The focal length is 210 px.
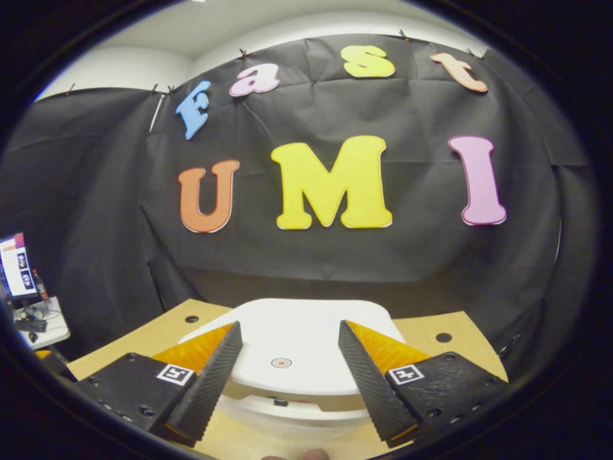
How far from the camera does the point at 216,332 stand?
0.11m

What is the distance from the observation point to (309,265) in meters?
0.65

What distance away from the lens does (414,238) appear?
1.736ft

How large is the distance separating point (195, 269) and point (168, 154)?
2.166 ft

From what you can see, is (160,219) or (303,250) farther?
(160,219)

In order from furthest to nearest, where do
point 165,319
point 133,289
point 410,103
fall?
1. point 133,289
2. point 165,319
3. point 410,103

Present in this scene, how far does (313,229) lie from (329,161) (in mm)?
241

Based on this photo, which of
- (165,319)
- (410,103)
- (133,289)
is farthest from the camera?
(133,289)

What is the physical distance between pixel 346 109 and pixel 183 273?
1011 millimetres

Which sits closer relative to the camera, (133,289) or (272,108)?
(272,108)

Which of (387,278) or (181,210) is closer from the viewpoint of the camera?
(387,278)

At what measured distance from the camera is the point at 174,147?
76.4 centimetres

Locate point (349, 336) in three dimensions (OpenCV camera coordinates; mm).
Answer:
(31, 82, 120)

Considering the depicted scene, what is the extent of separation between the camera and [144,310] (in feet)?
2.52

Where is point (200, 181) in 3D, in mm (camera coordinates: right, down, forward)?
(-429, -229, 730)

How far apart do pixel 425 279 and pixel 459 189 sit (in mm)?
323

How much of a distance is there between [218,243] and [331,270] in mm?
437

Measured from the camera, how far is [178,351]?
76 millimetres

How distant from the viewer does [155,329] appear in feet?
1.70

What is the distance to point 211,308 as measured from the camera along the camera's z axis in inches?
29.00

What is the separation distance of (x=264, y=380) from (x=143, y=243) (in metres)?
1.11

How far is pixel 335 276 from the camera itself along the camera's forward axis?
0.62m

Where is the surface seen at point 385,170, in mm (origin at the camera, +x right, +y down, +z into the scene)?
(231, -194, 535)
